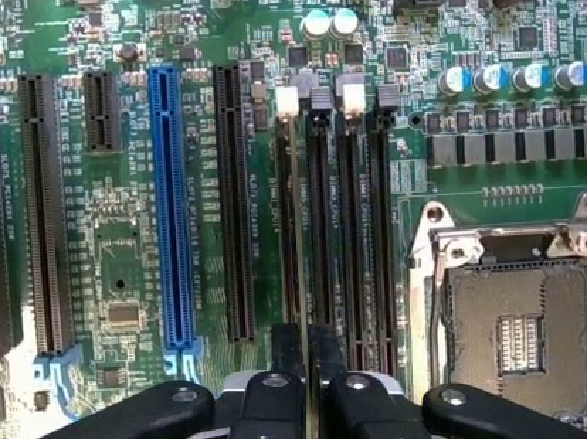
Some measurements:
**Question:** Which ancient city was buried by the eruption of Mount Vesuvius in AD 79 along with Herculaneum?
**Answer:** Pompeii

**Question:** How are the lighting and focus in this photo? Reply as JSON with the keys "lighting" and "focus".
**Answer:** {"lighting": "bright", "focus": "slightly soft"}

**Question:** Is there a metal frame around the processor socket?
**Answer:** Yes, there is.

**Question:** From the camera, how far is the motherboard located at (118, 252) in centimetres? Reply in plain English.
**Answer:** About 18.6 cm.

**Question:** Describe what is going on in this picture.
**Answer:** A black gripper holds a thin, upright board edge-on above a green computer circuit board. Long expansion slots run down the left side, memory slots are in the middle, and a processor socket with a metal frame sits on the right.

